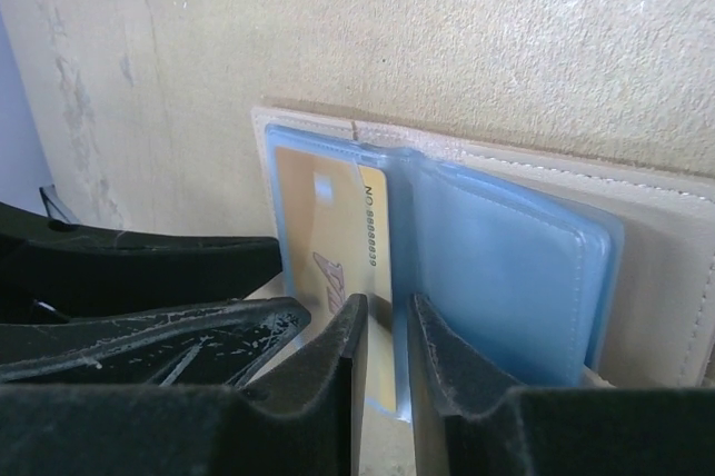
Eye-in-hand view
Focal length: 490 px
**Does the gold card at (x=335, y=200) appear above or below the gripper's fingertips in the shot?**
above

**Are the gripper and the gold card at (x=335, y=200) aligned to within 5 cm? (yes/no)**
yes

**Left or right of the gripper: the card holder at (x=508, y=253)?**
right

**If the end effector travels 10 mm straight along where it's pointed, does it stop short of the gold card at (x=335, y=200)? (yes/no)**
yes

